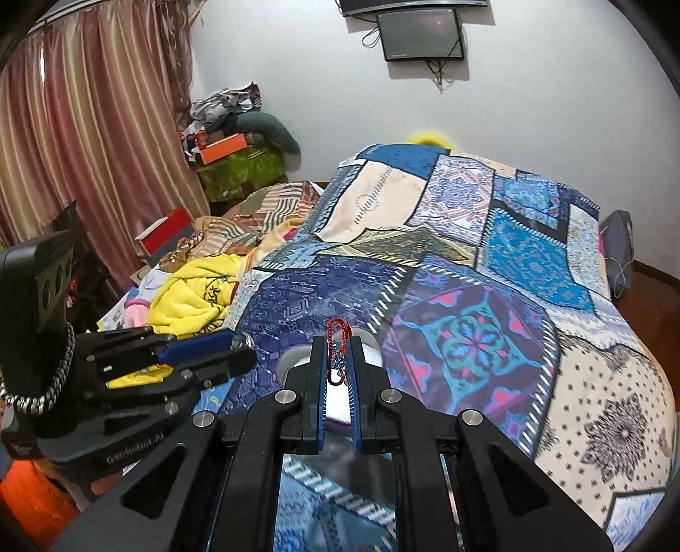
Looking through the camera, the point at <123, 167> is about 3.9 feet away.
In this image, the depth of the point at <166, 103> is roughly 4.1 feet.
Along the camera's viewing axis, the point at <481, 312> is 0.8 feet out.
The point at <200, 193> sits 5.3 feet from the camera.
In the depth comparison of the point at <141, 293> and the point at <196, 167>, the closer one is the point at <141, 293>.
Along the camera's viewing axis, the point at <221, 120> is 4.1 feet out.
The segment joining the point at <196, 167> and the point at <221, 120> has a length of 1.2 feet.
